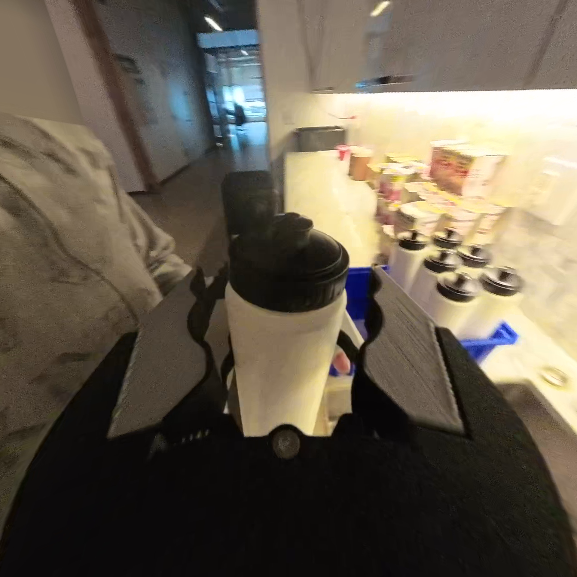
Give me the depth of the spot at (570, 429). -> 16.6 in
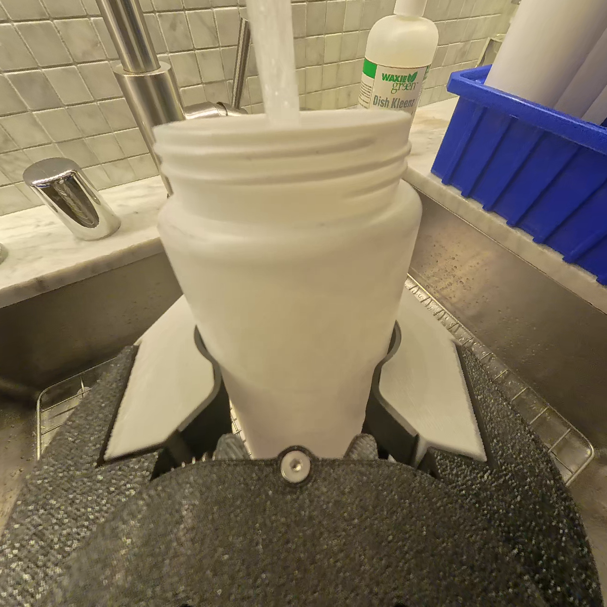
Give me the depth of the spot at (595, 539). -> 10.4 in
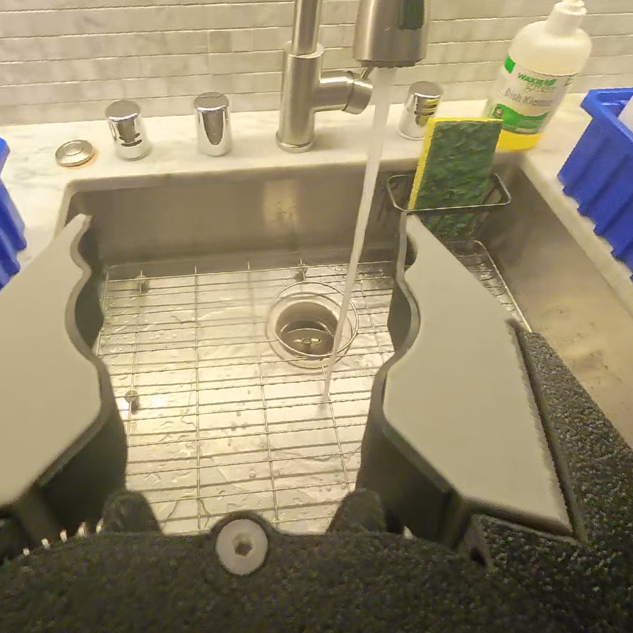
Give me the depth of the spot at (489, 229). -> 27.3 in
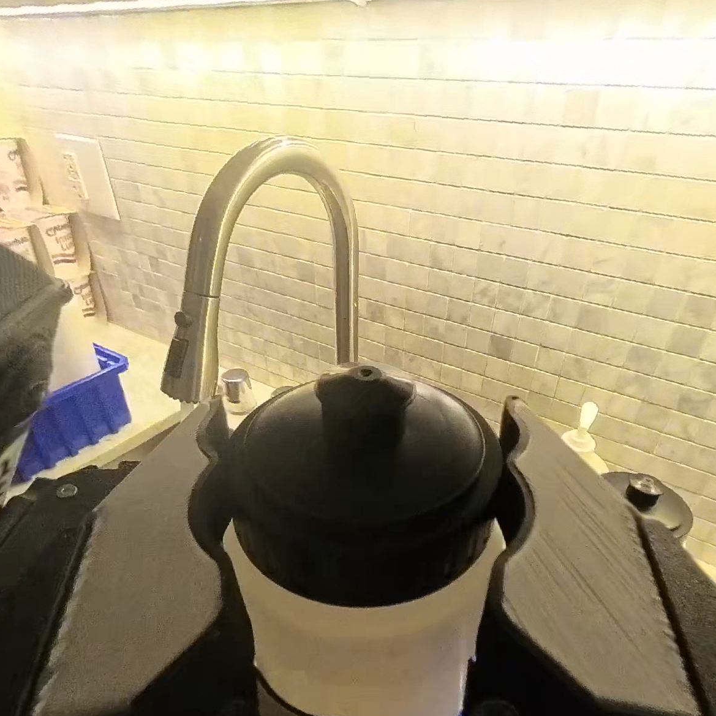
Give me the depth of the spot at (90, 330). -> 40.3 in
